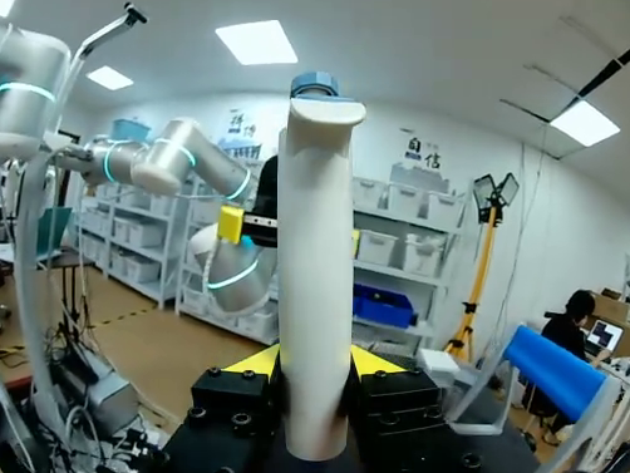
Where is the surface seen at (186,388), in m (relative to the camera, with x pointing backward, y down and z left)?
(-1.311, 0.934, 0.809)

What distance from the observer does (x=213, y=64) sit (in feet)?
7.527

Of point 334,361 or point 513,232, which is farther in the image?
point 513,232

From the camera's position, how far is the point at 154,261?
8.889ft

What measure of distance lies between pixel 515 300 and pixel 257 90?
371.2cm

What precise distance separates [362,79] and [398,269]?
180.9 cm

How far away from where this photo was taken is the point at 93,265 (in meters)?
2.832

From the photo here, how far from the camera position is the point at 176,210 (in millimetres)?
2349

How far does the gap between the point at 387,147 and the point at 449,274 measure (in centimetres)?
135.7

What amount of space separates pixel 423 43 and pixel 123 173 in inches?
80.23

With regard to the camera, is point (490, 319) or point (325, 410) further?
point (490, 319)

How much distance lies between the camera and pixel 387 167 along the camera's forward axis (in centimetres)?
246.2

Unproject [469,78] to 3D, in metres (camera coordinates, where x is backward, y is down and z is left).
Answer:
(-1.639, -1.342, -1.278)

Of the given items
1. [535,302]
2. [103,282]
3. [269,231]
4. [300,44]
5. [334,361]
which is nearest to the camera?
[334,361]

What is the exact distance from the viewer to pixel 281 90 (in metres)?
2.737

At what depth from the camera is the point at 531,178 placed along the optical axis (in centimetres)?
212.4

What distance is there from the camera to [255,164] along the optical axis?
223.1 cm

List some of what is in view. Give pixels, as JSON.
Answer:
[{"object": "white pipette", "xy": [318, 210]}]
